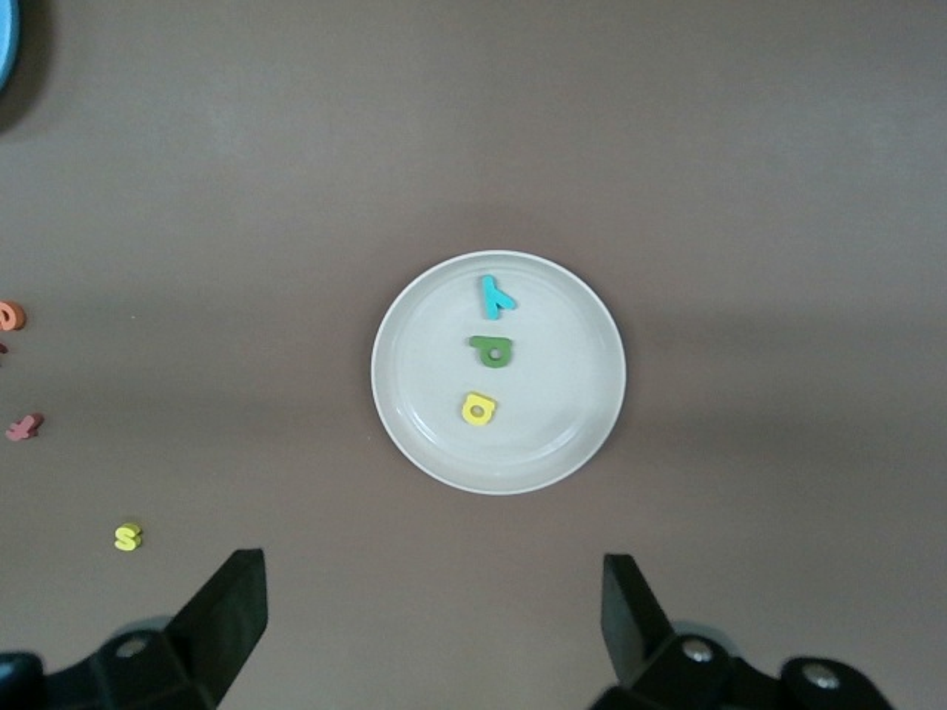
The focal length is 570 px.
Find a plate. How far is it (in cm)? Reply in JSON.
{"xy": [497, 413], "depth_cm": 47.6}
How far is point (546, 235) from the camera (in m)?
0.441
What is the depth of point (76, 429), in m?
0.515
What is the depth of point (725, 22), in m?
0.396
